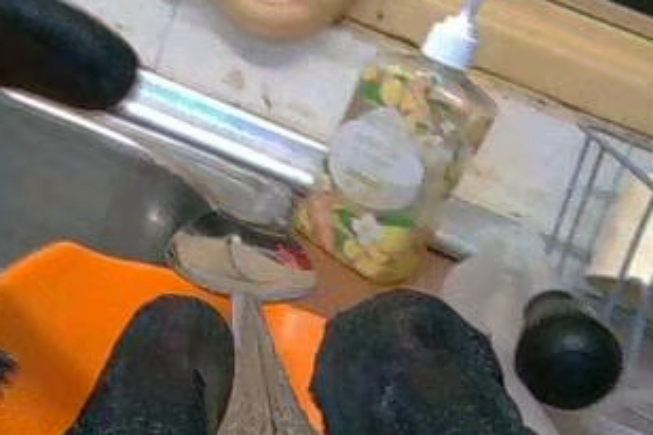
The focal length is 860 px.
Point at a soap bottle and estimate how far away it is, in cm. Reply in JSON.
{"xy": [406, 140], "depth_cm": 48.1}
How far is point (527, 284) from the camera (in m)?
0.521
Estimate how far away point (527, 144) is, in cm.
58.6
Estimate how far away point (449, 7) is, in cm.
58.4
